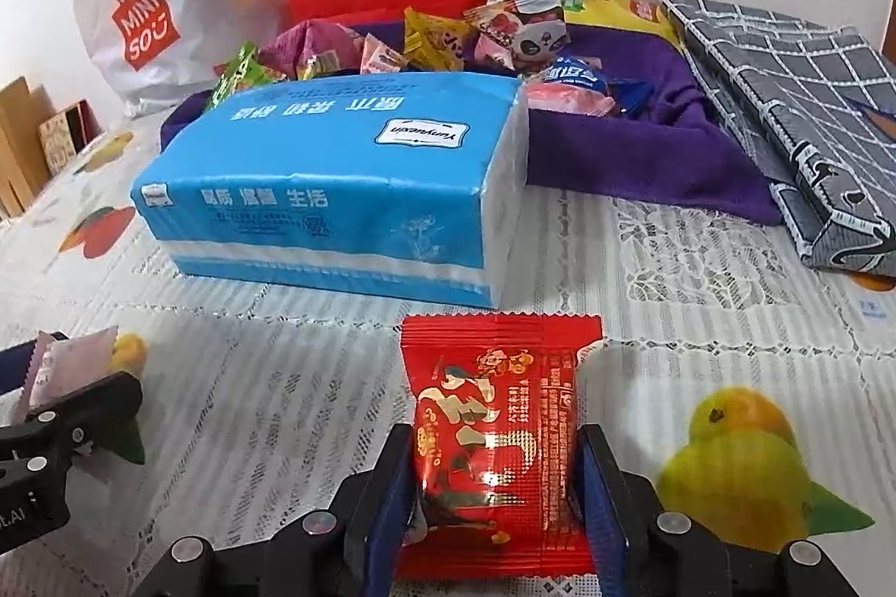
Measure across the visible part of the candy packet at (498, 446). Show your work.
True size ~ 3.9 cm
Endpoints: (412, 445), (574, 448)
Size in the image = sqrt((574 - 412)**2 + (448 - 445)**2) = 162 px
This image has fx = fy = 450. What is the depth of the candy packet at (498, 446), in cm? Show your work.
Depth = focal length * true size / size in the image = 450 * 3.9 / 162 = 10.8 cm
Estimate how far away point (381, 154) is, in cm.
12.5
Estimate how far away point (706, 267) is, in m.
0.174
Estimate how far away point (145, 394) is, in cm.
13.7
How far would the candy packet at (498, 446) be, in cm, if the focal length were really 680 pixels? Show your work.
Depth = focal length * true size / size in the image = 680 * 3.9 / 162 = 16.4 cm
